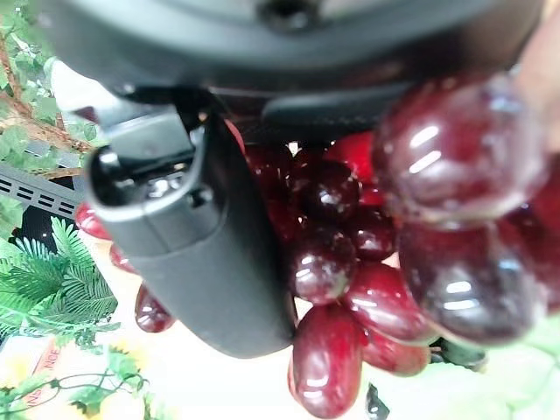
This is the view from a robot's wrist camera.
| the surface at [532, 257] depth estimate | 6 cm. |
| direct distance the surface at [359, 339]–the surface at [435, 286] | 4 cm. |
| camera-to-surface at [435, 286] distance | 6 cm. |
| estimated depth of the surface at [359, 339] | 9 cm. |
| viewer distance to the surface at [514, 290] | 6 cm. |
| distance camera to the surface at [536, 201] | 7 cm. |
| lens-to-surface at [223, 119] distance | 6 cm. |
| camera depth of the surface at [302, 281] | 7 cm. |
